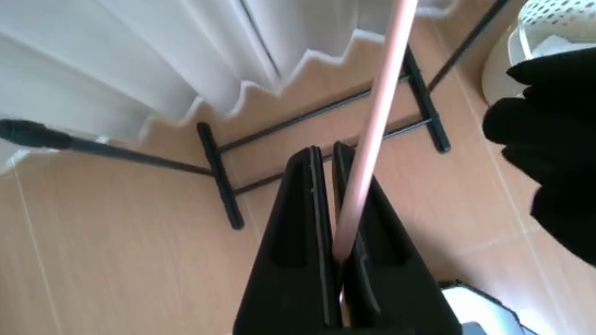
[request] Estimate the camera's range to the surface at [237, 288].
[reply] 123.0cm
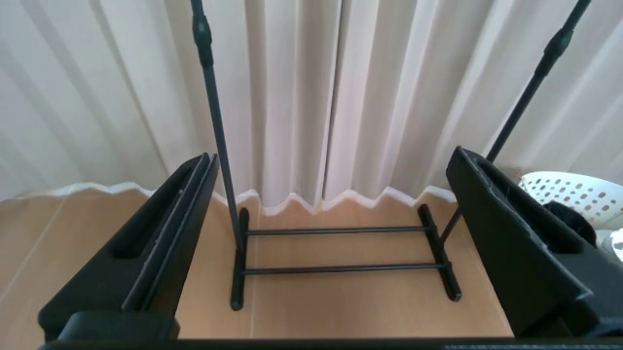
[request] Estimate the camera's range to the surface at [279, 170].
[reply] 121.7cm
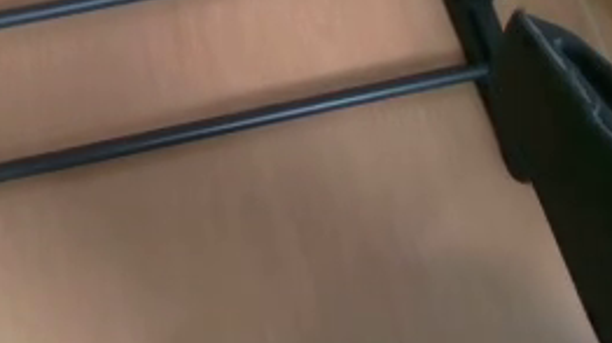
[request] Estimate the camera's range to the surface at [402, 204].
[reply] 80.7cm
